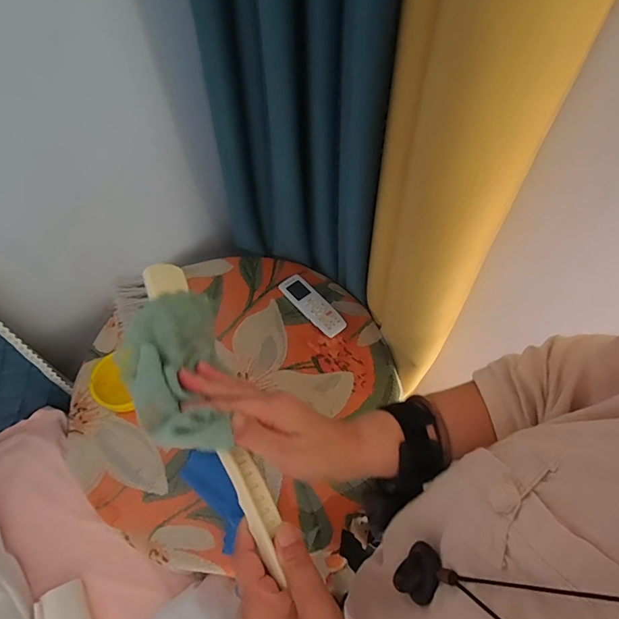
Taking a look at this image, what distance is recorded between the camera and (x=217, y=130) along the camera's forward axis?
1.994ft

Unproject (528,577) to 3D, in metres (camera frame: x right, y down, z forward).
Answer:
(0.115, 0.140, 0.213)

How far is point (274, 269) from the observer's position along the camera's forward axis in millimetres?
873

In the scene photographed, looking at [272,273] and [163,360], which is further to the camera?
[272,273]

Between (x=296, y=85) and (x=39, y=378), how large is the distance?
2.076ft

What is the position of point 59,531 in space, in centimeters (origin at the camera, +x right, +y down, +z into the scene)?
(-39.2, 34.8, 64.4)

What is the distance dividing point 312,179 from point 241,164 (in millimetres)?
128

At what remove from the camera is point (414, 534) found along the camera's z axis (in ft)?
0.987

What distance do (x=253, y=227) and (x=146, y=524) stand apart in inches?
21.27

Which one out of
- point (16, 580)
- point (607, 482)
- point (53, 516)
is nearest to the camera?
point (607, 482)

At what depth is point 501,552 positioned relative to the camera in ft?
0.746

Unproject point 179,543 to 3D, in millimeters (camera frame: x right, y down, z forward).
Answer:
(-193, 348, 611)

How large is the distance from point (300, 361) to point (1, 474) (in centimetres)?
52.4

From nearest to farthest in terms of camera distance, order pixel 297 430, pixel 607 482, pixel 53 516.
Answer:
pixel 607 482, pixel 297 430, pixel 53 516

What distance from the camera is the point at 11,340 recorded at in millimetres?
643

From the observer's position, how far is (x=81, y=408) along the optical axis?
71.2cm

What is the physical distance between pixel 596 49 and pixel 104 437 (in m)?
0.799

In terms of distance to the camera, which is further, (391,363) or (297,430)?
(391,363)

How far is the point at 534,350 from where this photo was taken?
0.345 m

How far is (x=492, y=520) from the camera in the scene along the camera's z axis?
0.777ft

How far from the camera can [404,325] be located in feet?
2.186

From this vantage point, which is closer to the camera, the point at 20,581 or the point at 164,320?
the point at 164,320

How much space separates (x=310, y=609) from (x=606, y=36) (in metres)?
0.468
